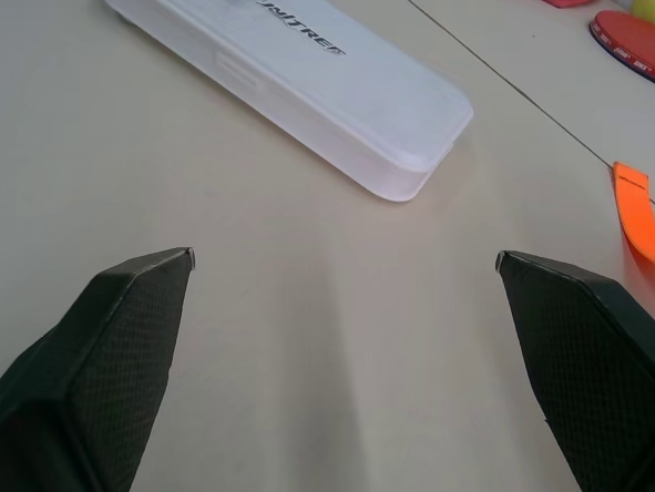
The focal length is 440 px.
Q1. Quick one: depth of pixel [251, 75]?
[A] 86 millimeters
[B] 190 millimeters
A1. B

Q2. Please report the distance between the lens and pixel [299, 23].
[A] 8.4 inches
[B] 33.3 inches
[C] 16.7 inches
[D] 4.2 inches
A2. A

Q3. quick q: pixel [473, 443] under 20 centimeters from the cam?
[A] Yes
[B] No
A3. A

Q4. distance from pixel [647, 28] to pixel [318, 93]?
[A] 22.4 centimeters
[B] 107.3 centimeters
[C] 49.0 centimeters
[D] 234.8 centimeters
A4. C

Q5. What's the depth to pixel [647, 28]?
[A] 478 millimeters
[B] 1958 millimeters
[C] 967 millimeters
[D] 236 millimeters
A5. A

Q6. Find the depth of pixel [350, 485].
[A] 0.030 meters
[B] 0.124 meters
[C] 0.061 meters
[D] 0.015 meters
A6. B

